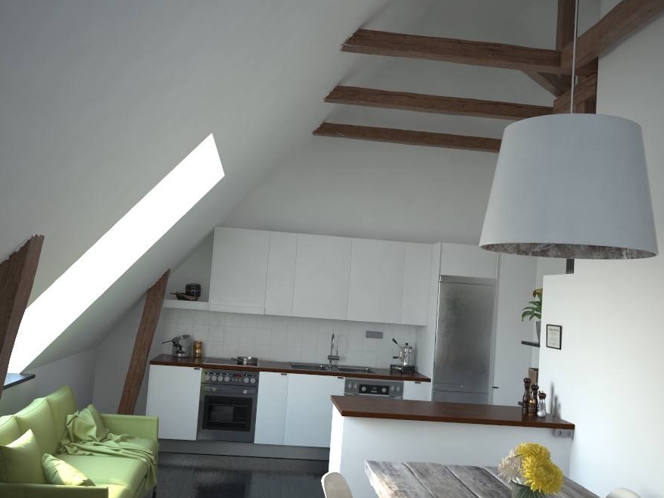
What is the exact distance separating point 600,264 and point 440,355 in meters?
2.74

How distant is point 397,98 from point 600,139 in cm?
379

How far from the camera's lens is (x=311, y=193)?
308 inches

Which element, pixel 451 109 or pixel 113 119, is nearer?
pixel 113 119

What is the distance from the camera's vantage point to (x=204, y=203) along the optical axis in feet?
18.2

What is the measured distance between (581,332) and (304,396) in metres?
3.09

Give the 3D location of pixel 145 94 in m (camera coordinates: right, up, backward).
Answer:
(-0.71, 0.59, -2.56)

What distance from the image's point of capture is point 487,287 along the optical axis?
23.6 feet

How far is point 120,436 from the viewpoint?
16.9ft

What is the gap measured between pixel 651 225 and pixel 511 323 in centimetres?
477

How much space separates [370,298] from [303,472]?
77.8 inches

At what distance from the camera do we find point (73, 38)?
5.93 feet

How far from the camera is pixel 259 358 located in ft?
25.1

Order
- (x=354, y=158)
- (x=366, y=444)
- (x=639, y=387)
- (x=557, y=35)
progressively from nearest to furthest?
(x=639, y=387)
(x=366, y=444)
(x=557, y=35)
(x=354, y=158)

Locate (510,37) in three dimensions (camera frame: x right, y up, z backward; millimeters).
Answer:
(1975, 2340, -7466)

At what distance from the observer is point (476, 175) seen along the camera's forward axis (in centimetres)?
806

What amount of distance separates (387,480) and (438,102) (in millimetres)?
3841

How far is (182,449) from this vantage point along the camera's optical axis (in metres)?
6.82

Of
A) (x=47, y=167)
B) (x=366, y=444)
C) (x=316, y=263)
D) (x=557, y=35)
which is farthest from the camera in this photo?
(x=316, y=263)

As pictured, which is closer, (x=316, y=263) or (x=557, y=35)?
(x=557, y=35)

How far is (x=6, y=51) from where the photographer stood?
1.61m

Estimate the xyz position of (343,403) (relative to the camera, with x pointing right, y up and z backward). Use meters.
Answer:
(0.08, -1.15, -4.99)
